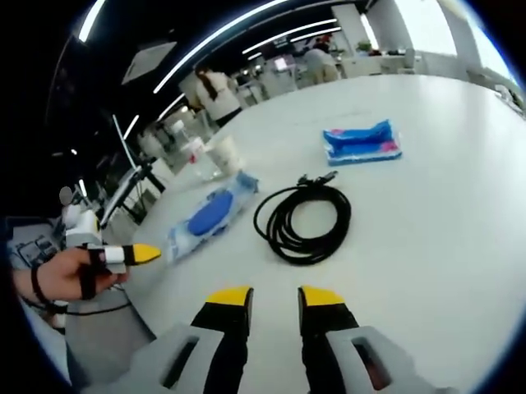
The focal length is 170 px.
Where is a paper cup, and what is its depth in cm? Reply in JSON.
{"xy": [222, 151], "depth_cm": 34.9}
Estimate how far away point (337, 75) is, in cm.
178.6
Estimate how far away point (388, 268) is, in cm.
12.7
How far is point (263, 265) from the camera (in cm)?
19.4
